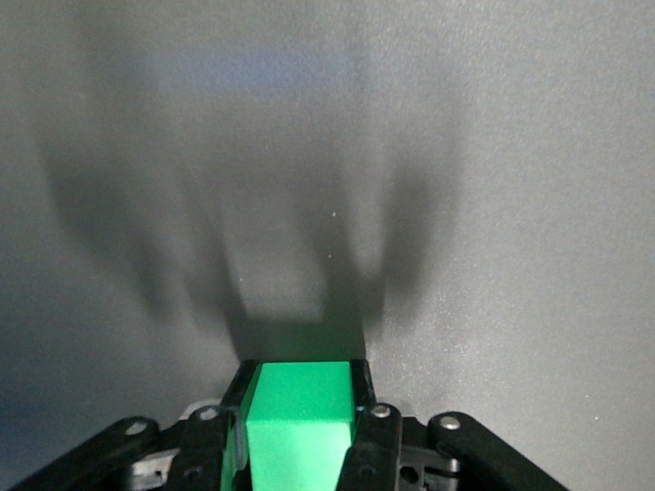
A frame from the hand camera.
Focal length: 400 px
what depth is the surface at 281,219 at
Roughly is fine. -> approx. 14 centimeters
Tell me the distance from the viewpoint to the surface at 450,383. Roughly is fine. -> approx. 16 centimeters
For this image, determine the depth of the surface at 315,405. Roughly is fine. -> approx. 13 centimeters
